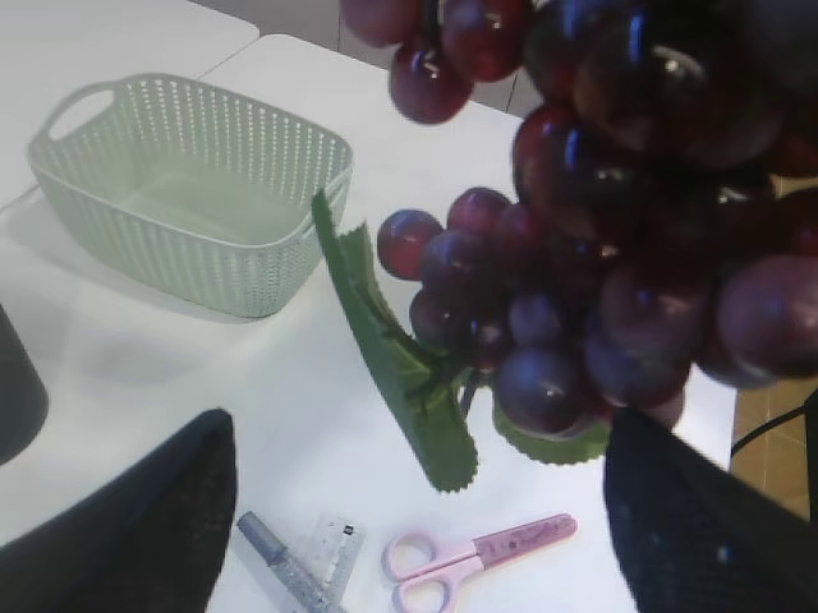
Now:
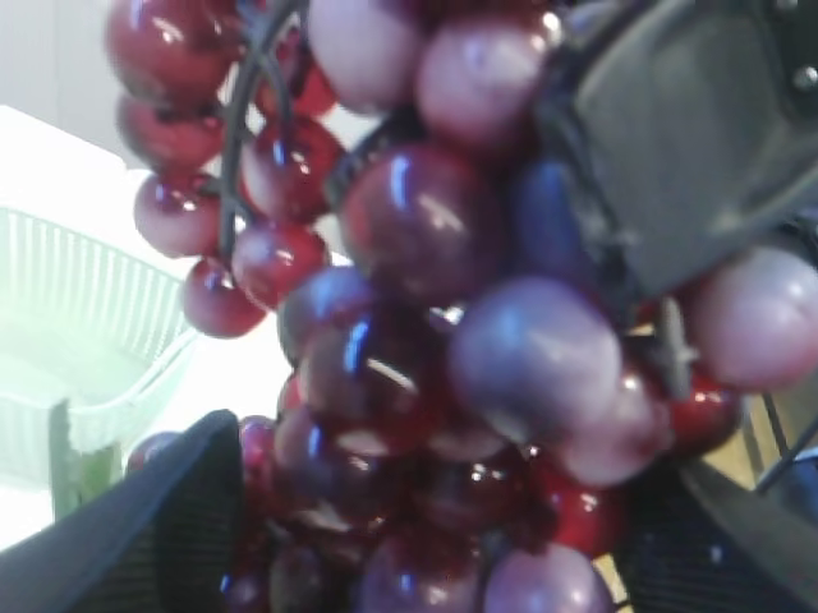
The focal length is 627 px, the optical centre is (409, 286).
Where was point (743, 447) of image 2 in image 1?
out of view
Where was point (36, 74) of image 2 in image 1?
out of view
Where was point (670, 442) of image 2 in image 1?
on the gripper
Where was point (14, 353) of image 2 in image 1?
[192, 208]
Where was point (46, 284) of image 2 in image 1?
[209, 145]
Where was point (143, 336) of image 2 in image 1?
[298, 188]
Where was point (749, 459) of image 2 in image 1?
out of view
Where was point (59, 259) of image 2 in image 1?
[217, 120]
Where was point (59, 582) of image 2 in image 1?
on the gripper
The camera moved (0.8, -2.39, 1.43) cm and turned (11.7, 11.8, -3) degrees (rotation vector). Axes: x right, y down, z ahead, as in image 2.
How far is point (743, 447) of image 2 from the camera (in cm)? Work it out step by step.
Match in image 1: out of view, so can't triangulate
Estimated depth ≈ 196.3 cm
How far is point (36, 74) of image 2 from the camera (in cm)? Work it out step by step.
Match in image 1: out of view, so can't triangulate
Estimated depth ≈ 121.1 cm
